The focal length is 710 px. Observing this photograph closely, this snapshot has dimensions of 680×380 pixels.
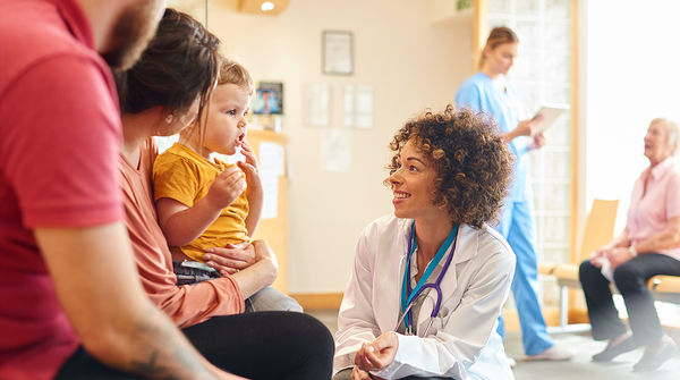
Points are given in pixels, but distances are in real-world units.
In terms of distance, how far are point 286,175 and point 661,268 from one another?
2612 millimetres

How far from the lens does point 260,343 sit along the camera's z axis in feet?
4.24

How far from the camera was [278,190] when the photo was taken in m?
4.74

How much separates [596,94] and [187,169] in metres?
4.07

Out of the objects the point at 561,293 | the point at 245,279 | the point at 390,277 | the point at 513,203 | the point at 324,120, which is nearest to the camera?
the point at 245,279

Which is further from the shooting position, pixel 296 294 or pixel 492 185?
pixel 296 294

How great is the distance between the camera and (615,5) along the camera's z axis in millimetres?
5027

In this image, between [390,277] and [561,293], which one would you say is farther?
[561,293]

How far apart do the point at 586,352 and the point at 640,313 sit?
0.57 meters

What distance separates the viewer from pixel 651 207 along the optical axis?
12.7 ft

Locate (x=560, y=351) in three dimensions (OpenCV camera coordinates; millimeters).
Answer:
(1217, 889, 3902)

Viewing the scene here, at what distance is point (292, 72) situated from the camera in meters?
5.64

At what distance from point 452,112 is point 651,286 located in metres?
2.26

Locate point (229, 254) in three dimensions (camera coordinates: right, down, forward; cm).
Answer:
(-24, 14, 157)

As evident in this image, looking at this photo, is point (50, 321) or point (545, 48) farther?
point (545, 48)

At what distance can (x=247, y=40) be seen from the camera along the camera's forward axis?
5516mm

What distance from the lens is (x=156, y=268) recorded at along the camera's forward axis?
4.21ft

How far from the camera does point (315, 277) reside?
18.8ft

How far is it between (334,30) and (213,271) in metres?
4.43

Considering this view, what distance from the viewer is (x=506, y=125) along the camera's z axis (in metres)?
3.72

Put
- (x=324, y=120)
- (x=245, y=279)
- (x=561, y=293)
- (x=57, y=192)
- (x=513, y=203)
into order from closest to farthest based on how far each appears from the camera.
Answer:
(x=57, y=192)
(x=245, y=279)
(x=513, y=203)
(x=561, y=293)
(x=324, y=120)

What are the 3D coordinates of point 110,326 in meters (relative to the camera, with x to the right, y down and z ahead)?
(-0.25, 0.15, 0.78)

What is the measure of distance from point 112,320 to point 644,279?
3451mm
